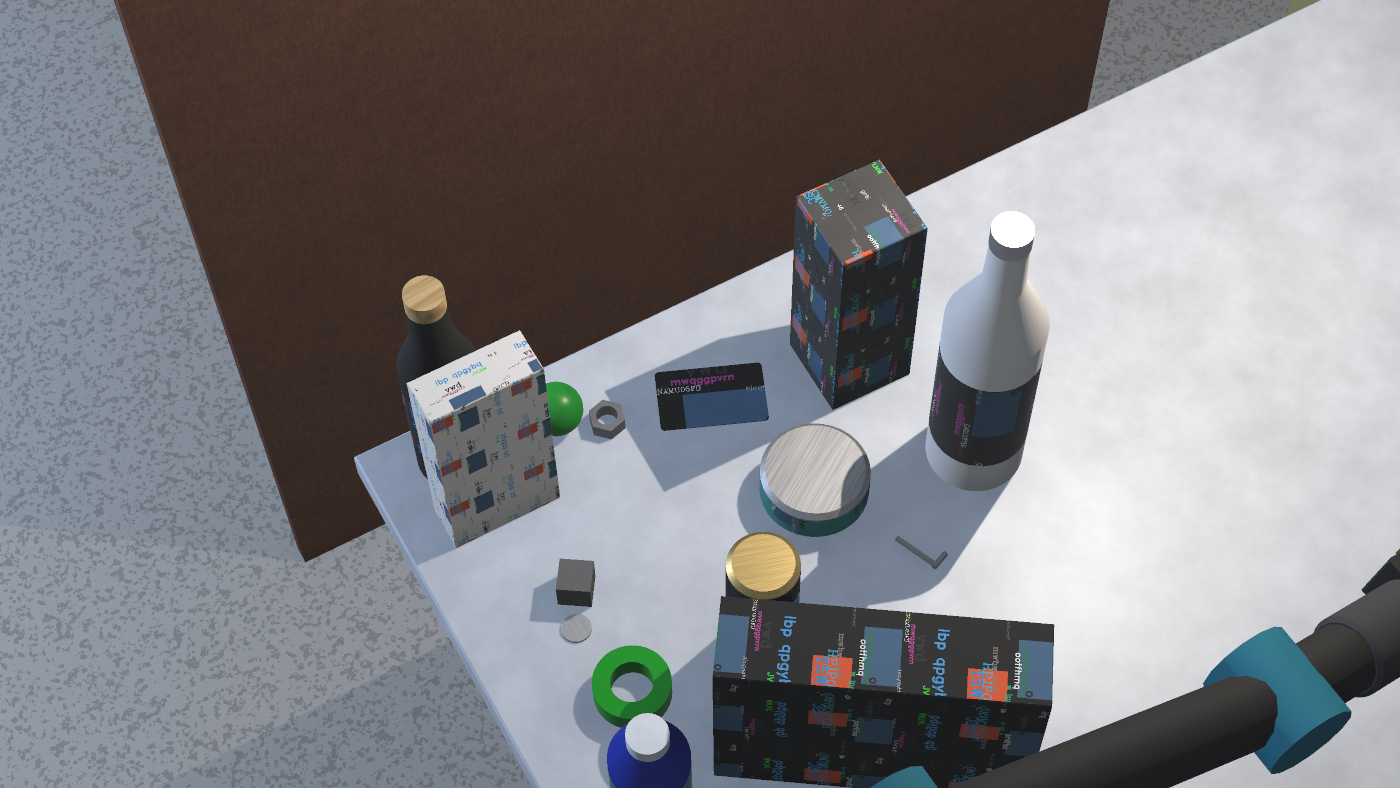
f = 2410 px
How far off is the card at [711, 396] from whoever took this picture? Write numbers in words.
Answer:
One hundred ninety-one centimetres
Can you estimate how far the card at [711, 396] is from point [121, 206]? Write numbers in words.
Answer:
One hundred thirty-two centimetres
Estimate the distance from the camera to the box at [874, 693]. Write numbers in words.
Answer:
One hundred sixty centimetres
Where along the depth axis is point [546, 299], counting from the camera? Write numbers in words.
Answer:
Two hundred fifty-five centimetres
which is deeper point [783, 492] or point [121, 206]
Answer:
Point [121, 206]
